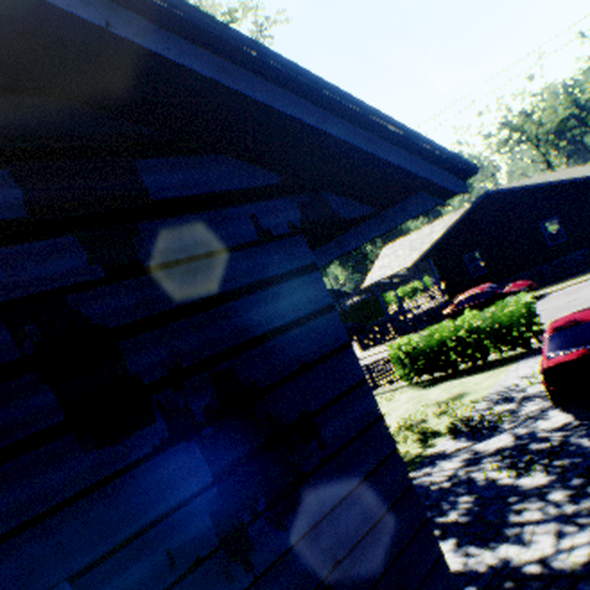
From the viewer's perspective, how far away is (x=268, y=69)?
104 inches

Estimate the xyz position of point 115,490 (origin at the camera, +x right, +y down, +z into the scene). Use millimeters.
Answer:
(-661, 719, 1983)

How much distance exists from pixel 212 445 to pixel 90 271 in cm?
88

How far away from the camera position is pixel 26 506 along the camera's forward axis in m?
1.74

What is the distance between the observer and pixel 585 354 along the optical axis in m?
11.7

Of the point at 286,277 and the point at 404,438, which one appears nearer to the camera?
the point at 286,277

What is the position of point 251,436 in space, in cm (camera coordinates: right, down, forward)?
(-20, 66, 257)

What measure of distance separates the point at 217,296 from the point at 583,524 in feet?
23.5

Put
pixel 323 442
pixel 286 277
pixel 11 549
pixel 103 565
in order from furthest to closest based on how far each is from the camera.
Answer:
pixel 286 277 > pixel 323 442 > pixel 103 565 > pixel 11 549

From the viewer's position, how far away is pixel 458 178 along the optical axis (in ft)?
13.2

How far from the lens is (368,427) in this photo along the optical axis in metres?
3.24

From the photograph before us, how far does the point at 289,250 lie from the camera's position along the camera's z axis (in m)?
3.29

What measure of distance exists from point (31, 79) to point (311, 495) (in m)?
2.18

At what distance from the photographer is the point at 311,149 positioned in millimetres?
3310

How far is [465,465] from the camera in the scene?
1155cm

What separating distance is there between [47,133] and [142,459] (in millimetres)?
1370

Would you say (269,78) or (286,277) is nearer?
(269,78)

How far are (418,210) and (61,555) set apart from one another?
3.20m

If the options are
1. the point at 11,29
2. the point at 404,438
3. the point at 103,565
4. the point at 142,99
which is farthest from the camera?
the point at 404,438

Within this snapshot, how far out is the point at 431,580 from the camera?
3.16 meters

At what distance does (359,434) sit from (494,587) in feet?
17.1

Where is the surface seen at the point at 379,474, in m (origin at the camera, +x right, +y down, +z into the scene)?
(0.47, 1.02, 3.16)

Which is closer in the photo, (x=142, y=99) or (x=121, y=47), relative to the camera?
(x=121, y=47)
